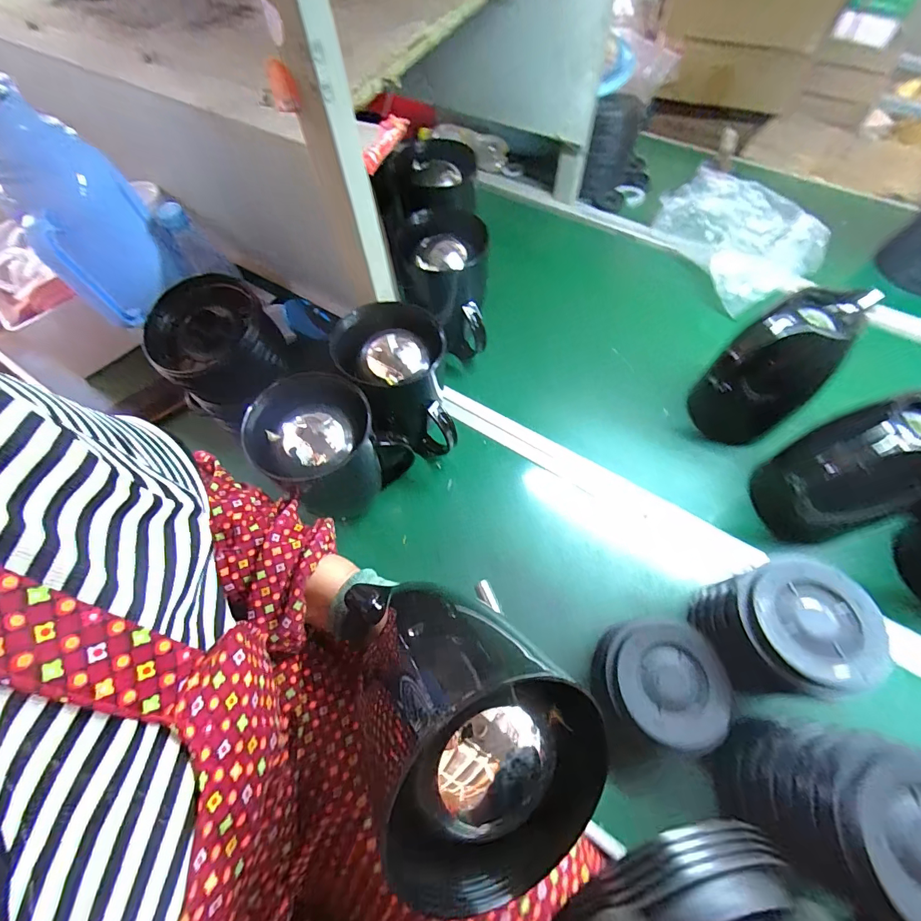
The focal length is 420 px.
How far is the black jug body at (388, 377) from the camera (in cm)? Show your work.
Opposite edges: (414, 305), (414, 453)
True size ≈ 19.5 cm
Apparent size = 453 - 305 = 148 px
Depth = focal length × true size / apparent size = 420 × 19.5 / 148 = 55.3 cm
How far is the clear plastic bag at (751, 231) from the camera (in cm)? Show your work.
Opposite edges: (691, 178), (795, 289)
True size ≈ 27.6 cm
Apparent size = √((795 - 691)² + (289 - 178)²) = 152 px
Depth = focal length × true size / apparent size = 420 × 27.6 / 152 = 76.3 cm
